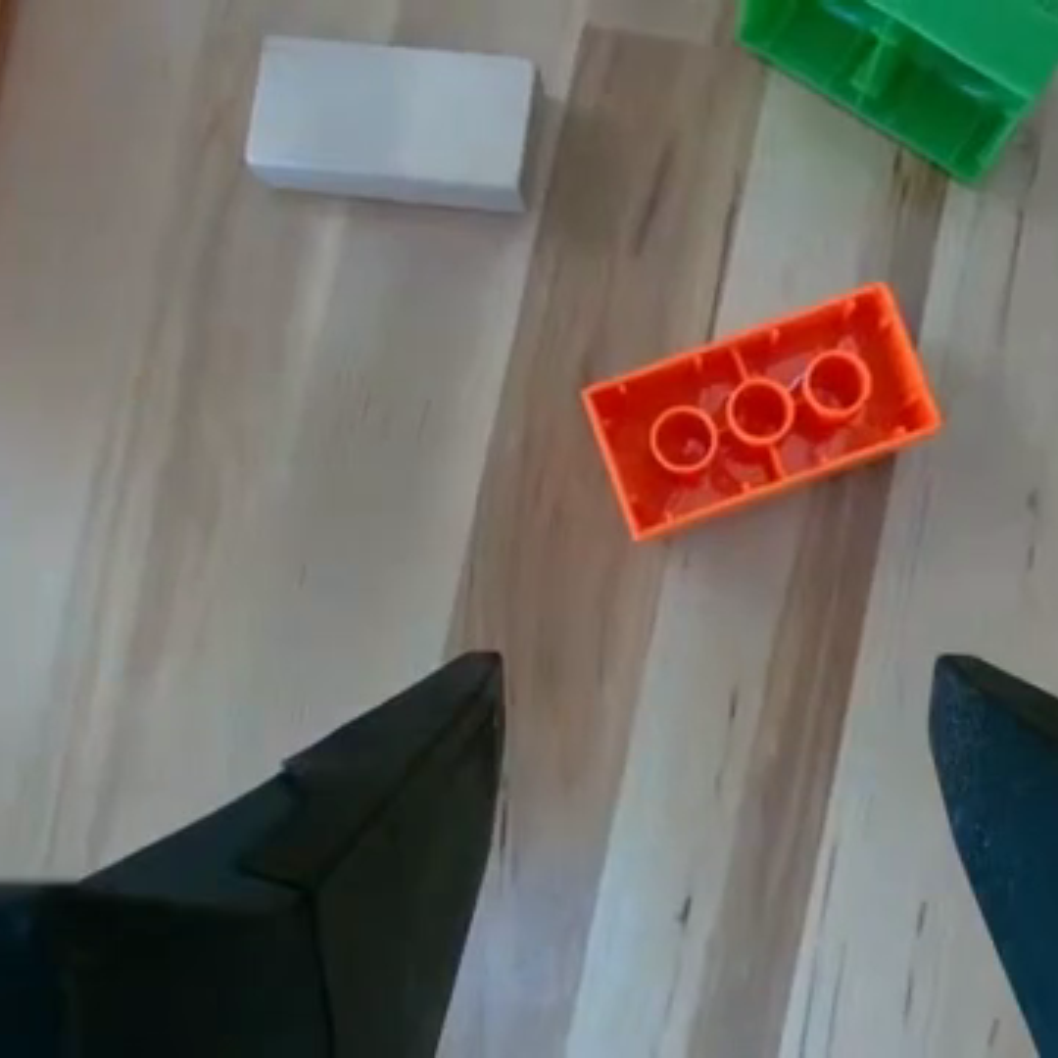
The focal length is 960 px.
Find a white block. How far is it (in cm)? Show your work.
Pixel: (383, 121)
Edges: (254, 110), (526, 136)
Size in the image = sqrt((526 - 254)**2 + (136 - 110)**2) = 273 px
Real size ~ 6.0 cm
Depth = focal length * real size / size in the image = 960 * 6.0 / 273 = 21.1 cm
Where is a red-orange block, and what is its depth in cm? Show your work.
Pixel: (794, 401)
Edges: (609, 467), (916, 356)
Size in the image = sqrt((916 - 609)**2 + (467 - 356)**2) = 326 px
Real size ~ 6.4 cm
Depth = focal length * real size / size in the image = 960 * 6.4 / 326 = 18.8 cm
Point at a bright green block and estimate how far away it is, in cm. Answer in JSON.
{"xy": [938, 69], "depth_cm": 19.2}
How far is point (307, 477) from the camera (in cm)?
21.1
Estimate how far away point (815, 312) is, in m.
0.186
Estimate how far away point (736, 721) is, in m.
0.202
